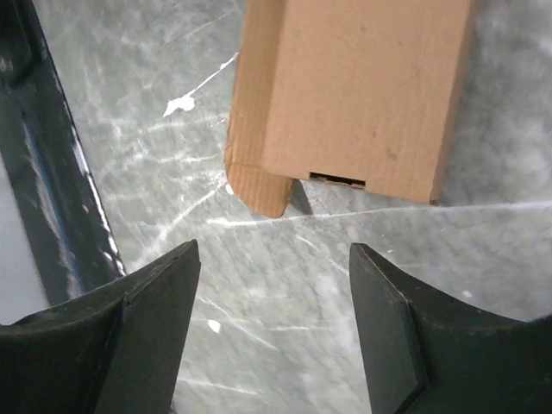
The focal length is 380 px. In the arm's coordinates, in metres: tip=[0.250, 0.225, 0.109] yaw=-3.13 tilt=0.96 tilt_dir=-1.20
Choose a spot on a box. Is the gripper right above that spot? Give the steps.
Box: at (351, 66)
Spot straight below the gripper: (352, 234)
Gap right in the image ≈ 0.017 m
Gap up in the image ≈ 0.087 m
Image right, in the arm's axes = (cos(yaw), sin(yaw)) = (cos(-3.13), sin(-3.13)) = (-1.000, -0.012)
Image up, in the arm's axes = (-sin(yaw), cos(yaw)) = (0.012, -1.000)
Move = gap right * image right + gap up * image up = 0.017 * (-1.000, -0.012) + 0.087 * (0.012, -1.000) = (-0.016, -0.087) m
New position = tip + move = (0.250, 0.225) + (-0.016, -0.087) = (0.234, 0.138) m
Distance to move = sqrt((-0.016)^2 + (-0.087)^2) = 0.088 m
Lined up (within 0.02 m)? 0.088 >= 0.02, so no
